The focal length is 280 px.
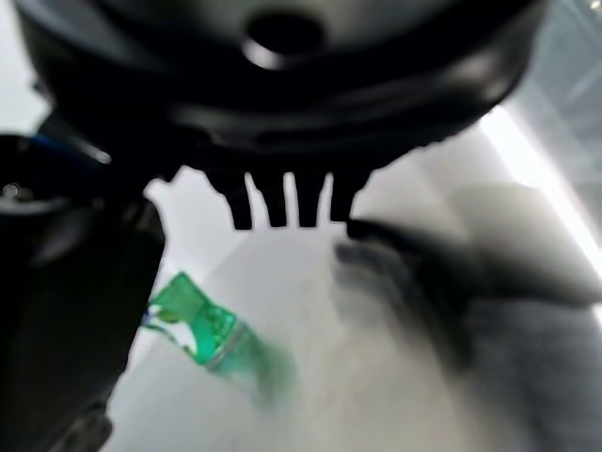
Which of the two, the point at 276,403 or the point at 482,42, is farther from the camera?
the point at 276,403

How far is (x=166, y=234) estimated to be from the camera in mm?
72

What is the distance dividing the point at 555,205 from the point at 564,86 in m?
0.04

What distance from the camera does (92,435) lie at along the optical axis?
6.2cm

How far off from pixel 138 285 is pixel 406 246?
77 millimetres

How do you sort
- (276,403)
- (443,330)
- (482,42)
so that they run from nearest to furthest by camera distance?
(482,42)
(443,330)
(276,403)

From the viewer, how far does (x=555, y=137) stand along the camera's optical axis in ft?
0.25

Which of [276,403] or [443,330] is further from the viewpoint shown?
[276,403]

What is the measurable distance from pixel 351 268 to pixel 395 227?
24 millimetres

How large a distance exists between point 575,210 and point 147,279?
0.331ft

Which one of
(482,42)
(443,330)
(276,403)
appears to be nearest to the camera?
(482,42)

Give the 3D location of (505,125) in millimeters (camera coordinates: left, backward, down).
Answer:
(-66, -91, -35)

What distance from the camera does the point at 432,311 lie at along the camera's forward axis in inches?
2.97

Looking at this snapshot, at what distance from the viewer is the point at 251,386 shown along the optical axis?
0.12 m

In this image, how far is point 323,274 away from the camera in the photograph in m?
0.12

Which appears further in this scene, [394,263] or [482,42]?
[394,263]

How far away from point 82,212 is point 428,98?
0.07 metres

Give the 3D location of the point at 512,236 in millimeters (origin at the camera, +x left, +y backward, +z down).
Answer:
(-52, -70, 0)

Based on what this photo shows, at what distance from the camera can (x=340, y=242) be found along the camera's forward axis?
13.3 centimetres

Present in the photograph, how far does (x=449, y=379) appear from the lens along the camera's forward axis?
6.2 cm

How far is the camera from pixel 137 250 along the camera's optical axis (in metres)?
0.06

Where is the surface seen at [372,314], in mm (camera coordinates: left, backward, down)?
(-22, -87, 24)

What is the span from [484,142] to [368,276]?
0.193ft
